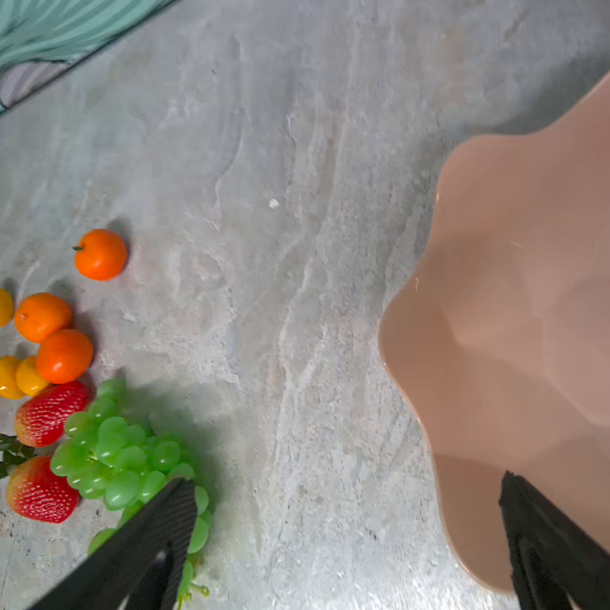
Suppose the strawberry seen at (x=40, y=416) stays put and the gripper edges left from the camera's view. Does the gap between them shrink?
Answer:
Yes.
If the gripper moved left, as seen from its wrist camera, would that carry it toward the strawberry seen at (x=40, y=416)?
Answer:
Yes.
